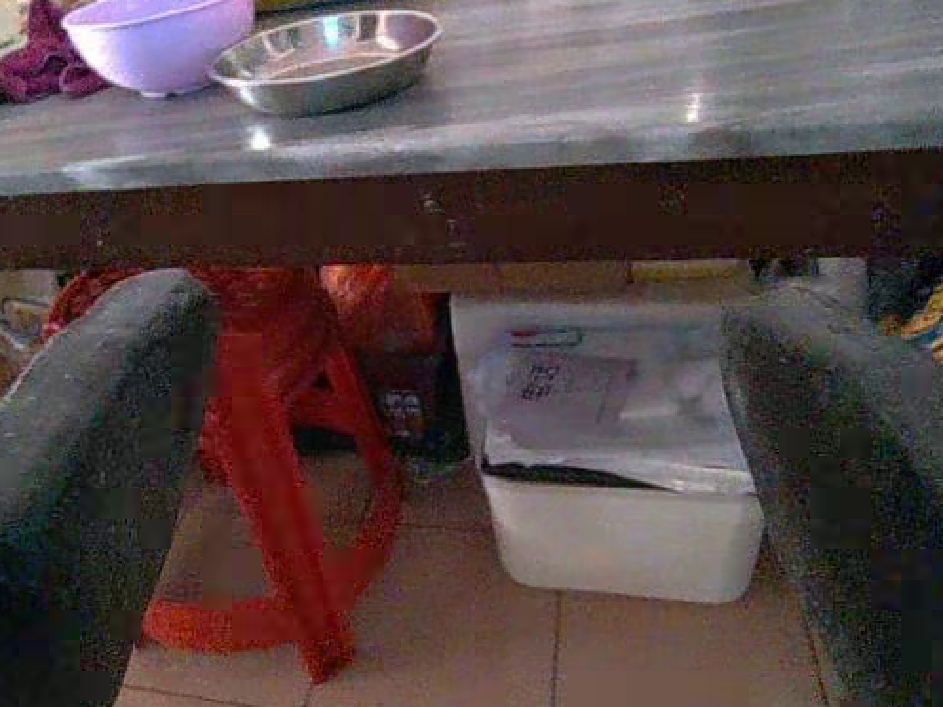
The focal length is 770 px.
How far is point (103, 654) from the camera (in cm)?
7.0
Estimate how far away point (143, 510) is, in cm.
7.7
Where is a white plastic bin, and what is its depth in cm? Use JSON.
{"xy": [567, 536], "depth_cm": 92.1}
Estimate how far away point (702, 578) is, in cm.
91.3
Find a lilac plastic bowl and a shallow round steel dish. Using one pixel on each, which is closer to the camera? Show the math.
Lilac plastic bowl: pixel (153, 38), depth ≈ 52.7 cm
Shallow round steel dish: pixel (377, 67), depth ≈ 45.8 cm
Compare the depths: 45.8 < 52.7
Closer to the camera: shallow round steel dish
